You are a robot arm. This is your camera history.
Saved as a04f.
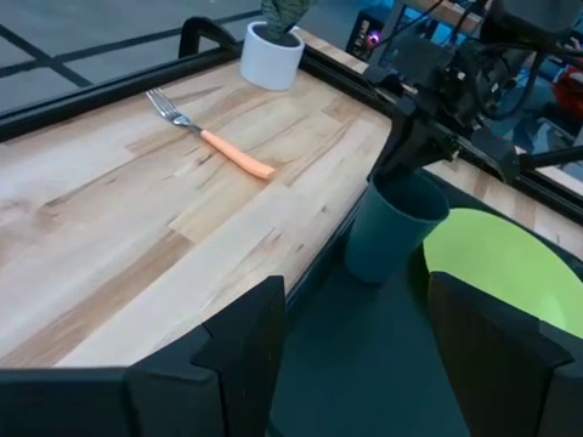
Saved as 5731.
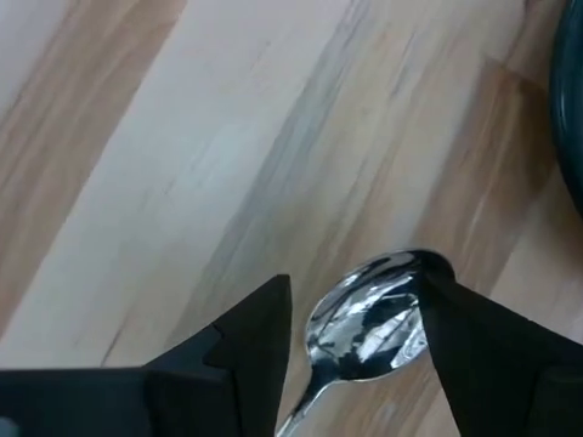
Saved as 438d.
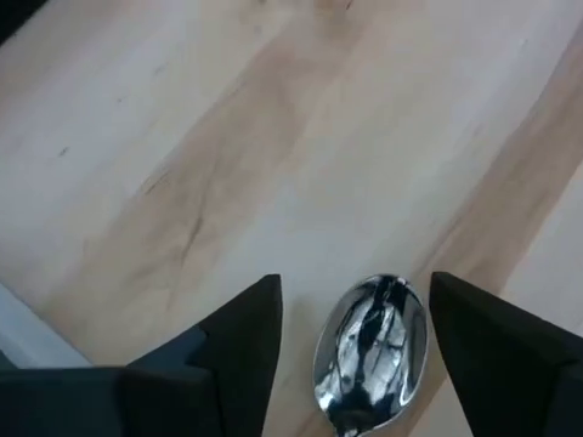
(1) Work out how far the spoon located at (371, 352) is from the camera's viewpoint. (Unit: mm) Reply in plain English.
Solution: Looks like 118 millimetres.
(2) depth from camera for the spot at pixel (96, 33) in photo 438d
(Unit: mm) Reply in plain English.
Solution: Somewhere near 181 millimetres.
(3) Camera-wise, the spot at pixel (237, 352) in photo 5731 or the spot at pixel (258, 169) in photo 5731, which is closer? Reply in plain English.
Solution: The spot at pixel (237, 352) in photo 5731 is the nearer one.
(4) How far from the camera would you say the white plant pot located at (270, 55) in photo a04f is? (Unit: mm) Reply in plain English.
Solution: 634 millimetres from the camera.
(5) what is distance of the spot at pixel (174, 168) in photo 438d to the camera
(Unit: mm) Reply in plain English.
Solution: Somewhere near 162 millimetres.
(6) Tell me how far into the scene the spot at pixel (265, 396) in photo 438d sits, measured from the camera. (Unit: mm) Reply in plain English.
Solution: Depth: 86 millimetres.
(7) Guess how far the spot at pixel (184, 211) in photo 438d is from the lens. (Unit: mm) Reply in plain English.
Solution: Depth: 157 millimetres.
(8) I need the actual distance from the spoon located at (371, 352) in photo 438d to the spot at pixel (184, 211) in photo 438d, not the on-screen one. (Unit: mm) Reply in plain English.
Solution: 88 millimetres
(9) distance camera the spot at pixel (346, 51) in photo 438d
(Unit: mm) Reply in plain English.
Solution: About 166 millimetres.
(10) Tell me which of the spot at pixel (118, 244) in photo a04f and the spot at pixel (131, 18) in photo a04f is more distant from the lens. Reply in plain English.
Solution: The spot at pixel (131, 18) in photo a04f.
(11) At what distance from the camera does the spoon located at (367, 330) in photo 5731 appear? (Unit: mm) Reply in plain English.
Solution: It's roughly 120 millimetres from the lens.
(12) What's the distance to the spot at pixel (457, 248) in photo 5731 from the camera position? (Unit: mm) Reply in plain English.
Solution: 131 millimetres.
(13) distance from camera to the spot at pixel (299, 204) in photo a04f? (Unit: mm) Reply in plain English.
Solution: The camera is 486 millimetres from the spot at pixel (299, 204) in photo a04f.
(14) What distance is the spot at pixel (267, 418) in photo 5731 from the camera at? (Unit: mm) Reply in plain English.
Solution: Estimated at 78 millimetres.
